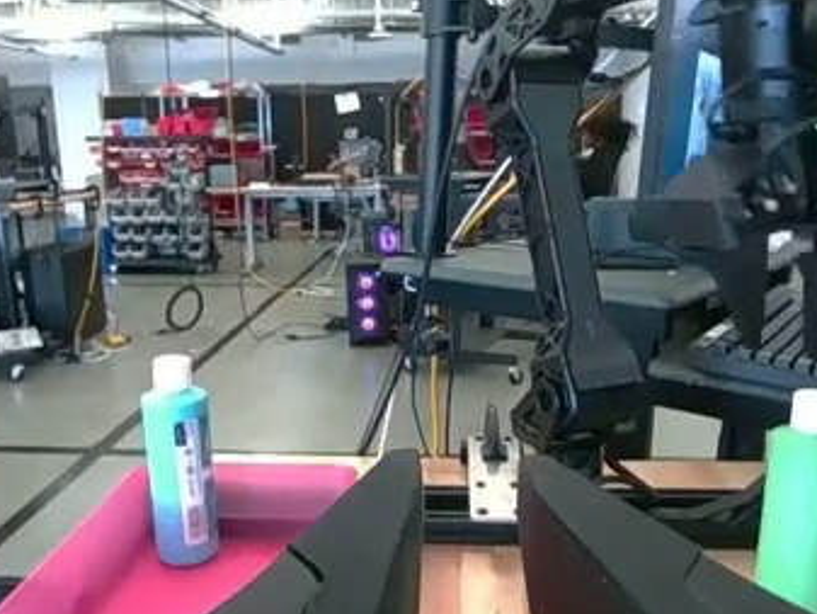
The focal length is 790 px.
Please, the length of the bottle at pixel <175, 404>, in cm?
16.6 cm.
gripper aperture needed for the bottle at pixel <175, 404>, in cm?
4.7 cm.
Estimate the true distance between the pink tray at pixel <98, 598> and the bottle at pixel <175, 404>. Measure in cm.
14.7 cm.
